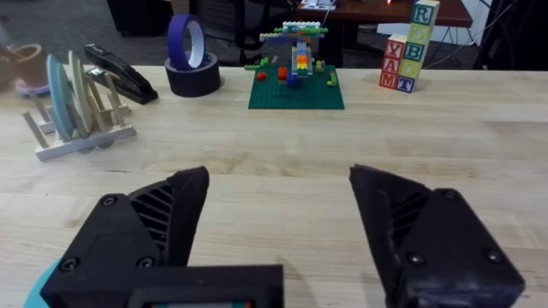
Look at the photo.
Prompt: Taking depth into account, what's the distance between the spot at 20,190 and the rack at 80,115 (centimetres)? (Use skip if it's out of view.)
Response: 11.6 centimetres

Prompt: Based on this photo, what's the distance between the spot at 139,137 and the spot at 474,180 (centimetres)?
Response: 46.3 centimetres

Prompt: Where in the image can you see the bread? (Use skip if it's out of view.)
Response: skip

